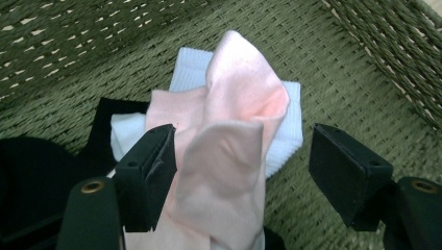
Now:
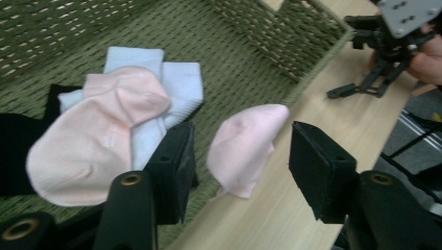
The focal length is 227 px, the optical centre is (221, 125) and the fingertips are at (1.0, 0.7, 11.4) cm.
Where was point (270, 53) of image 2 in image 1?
[398, 77]
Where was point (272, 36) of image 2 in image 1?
[415, 56]
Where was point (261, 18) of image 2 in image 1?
[405, 26]
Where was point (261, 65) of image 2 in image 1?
[380, 92]
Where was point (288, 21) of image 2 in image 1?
out of view
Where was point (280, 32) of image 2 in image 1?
[437, 52]
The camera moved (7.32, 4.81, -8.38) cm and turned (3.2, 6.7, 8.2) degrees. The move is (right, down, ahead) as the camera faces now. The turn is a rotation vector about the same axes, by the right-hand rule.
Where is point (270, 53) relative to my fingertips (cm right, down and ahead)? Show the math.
In image 1: (398, 77)
Lens distortion: small
With the camera's turn undone = (398, 77) rotated by (-3.2, -6.7, -8.2) degrees = (350, 72)
Disparity in x = 350 - 270 = 80 px
Pixels from centre = 350 - 221 = 129 px
Depth = (focal length * move right - pixels from centre * move ahead) / disparity = (227 * 7.32 - 129 * (-8.38)) / 80 = (1661.64 - (-1081.02)) / 80 = 2742.66 / 80 = 34.3 cm
Right of the camera = (x - centre x) * depth / focal length = (270 - 221) * 34.3 / 227 = 7.4 cm
Down from the camera = (y - centre y) * depth / focal length = (53 - 125) * 34.3 / 227 = -10.9 cm
From the fingertips = (right, down, depth) - fingertips = (7.4, -10.9, 34.3) - (1.0, 0.7, 11.4) = (6.4, -11.6, 22.9) cm
Would the fingertips close on that exact spot? no
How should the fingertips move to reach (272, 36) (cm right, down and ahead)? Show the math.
In image 1: (415, 56)
Lens distortion: small
With the camera's turn undone = (415, 56) rotated by (-3.2, -6.7, -8.2) degrees = (361, 52)
Disparity in x = 361 - 272 = 89 px
Pixels from centre = 361 - 221 = 140 px
Depth = (focal length * move right - pixels from centre * move ahead) / disparity = (227 * 7.32 - 140 * (-8.38)) / 89 = (1661.64 - (-1173.2)) / 89 = 2834.84 / 89 = 31.9 cm
Right of the camera = (x - centre x) * depth / focal length = (272 - 221) * 31.9 / 227 = 7.2 cm
Down from the camera = (y - centre y) * depth / focal length = (36 - 125) * 31.9 / 227 = -12.5 cm
From the fingertips = (right, down, depth) - fingertips = (7.2, -12.5, 31.9) - (1.0, 0.7, 11.4) = (6.2, -13.2, 20.5) cm
Would the fingertips close on that exact spot? no
